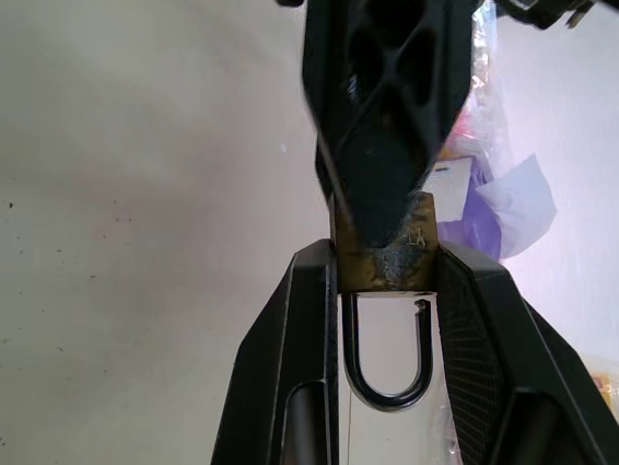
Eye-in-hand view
Is the surface at 112,76 or the surface at 608,242 the nearer one?
=> the surface at 112,76
What's the camera-distance offset of the surface at 618,254 beyond the surface at 474,140? Roughly is fine.
=> roughly 16 cm
Distance of the surface at 328,86 relative to the surface at 474,140? Roughly is fine.
=> roughly 34 cm
How far is the surface at 129,346 to the surface at 608,242? Roughly is fine.
=> roughly 59 cm
Has the surface at 328,86 got more than 11 cm of space between it and the camera? Reply YES or NO.
=> NO
From where this photo was taken, how far away is the surface at 68,182? Roughly is fine.
=> roughly 14 cm
Please estimate how far the surface at 618,254 lies from the surface at 68,182. Roughly is fine.
=> roughly 61 cm
From this vantage point, how far off is the surface at 129,346? Roughly is fine.
=> roughly 15 cm
